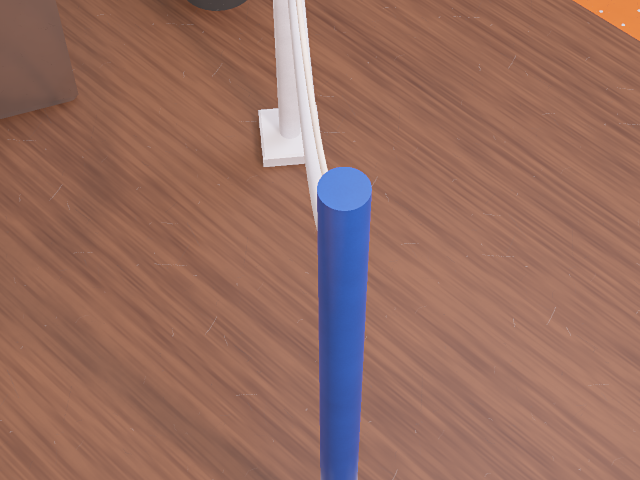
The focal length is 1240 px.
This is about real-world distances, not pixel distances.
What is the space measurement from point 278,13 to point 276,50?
4.7 cm

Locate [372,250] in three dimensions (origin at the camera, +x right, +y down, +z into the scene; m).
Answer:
(0.045, 0.009, 1.058)

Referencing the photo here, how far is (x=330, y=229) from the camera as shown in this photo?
55.7 cm

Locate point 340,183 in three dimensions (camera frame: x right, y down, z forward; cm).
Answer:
(0.9, -2.5, 55.0)

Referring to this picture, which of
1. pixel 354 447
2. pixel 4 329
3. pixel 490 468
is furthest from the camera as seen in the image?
pixel 4 329

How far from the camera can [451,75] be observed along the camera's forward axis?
116.9 centimetres

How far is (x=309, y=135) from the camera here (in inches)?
30.61

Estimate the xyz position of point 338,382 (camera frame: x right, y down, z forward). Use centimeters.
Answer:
(1.0, 7.8, 67.6)

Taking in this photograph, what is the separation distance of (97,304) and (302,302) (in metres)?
0.170

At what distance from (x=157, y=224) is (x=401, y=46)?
0.302m

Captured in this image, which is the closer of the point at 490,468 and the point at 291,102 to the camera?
the point at 490,468

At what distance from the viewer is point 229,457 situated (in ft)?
3.123

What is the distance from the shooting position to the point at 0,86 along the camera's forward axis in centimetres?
109.8

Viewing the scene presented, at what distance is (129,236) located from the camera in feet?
3.503

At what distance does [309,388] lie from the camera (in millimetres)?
985

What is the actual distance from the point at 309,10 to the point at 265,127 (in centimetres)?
16.6

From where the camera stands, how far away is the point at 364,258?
583 millimetres

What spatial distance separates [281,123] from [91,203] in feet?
0.595

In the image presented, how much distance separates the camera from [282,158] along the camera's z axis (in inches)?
43.27

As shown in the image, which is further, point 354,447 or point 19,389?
point 19,389

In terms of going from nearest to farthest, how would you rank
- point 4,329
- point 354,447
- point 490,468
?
1. point 354,447
2. point 490,468
3. point 4,329

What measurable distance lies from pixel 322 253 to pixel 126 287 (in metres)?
0.489
